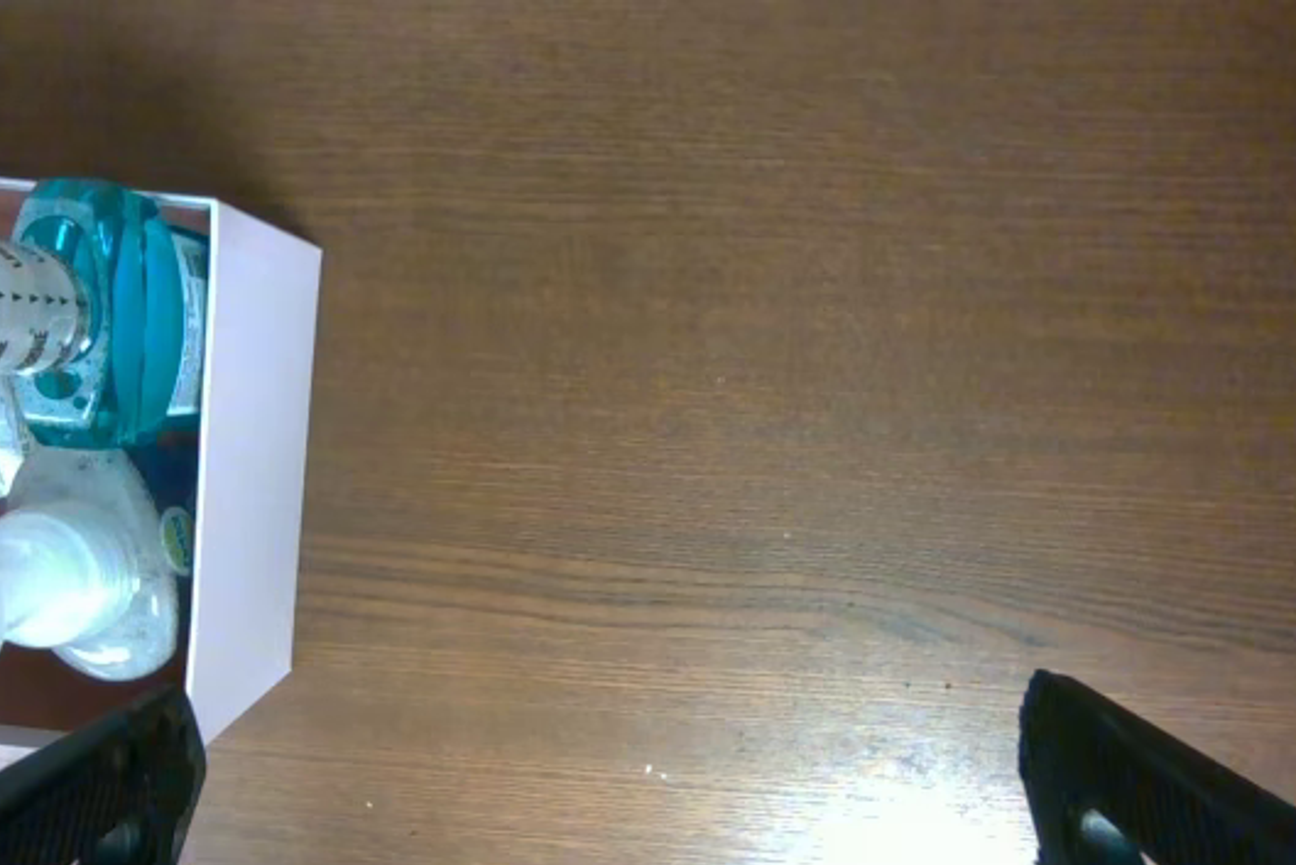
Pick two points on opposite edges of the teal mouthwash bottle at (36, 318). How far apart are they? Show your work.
Real span ≈ 6.7 cm
Endpoints: (36, 189), (36, 434)
Span in the image = 434 - 189 = 245 px
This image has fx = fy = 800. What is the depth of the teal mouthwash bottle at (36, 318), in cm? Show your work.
Depth = focal length · real span / span in the image = 800 · 6.7 / 245 = 21.9 cm
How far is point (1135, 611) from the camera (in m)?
0.343
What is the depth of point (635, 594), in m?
0.351
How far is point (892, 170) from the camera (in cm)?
33.5
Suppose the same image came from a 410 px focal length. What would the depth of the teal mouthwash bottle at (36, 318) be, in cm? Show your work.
Depth = focal length · real span / span in the image = 410 · 6.7 / 245 = 11.2 cm
